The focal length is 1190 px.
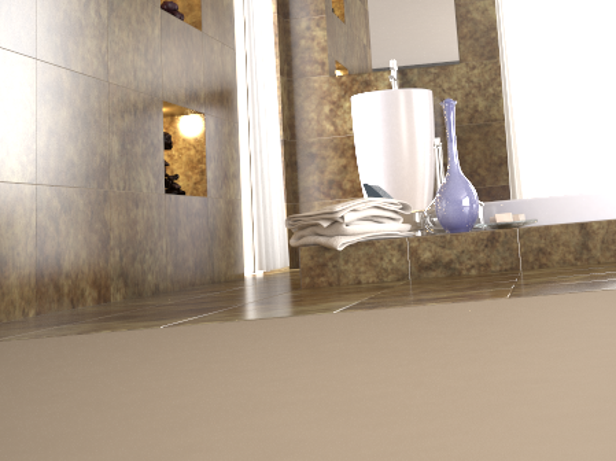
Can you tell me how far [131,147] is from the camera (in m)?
4.33

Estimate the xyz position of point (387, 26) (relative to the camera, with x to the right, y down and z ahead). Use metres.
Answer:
(0.45, -1.16, 6.92)

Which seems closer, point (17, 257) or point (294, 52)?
point (17, 257)

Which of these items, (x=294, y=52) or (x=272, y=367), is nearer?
(x=272, y=367)

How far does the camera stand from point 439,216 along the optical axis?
3.72m

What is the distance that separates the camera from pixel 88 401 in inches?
50.6

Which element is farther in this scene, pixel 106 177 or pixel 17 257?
pixel 106 177

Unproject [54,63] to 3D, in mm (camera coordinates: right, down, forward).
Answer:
(-763, -501, 3673)

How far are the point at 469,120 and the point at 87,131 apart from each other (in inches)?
131

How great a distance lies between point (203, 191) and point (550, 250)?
205cm

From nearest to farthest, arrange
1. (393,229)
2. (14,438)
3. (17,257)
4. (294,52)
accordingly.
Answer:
1. (14,438)
2. (17,257)
3. (393,229)
4. (294,52)

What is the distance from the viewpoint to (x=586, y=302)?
2.00 meters

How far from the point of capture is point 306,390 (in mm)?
1187

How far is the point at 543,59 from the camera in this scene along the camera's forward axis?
6.72 metres

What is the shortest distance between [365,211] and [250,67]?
7.97 feet

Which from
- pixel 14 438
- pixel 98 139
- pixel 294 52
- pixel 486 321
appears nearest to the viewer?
pixel 14 438

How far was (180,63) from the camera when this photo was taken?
4946 millimetres

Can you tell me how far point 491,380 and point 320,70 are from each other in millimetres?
5977

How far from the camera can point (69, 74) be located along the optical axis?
3789mm

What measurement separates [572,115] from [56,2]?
3.74 meters

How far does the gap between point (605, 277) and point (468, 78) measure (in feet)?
13.9

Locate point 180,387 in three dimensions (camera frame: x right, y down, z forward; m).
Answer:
(-0.13, 0.15, 1.33)

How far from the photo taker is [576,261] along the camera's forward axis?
3.60 meters
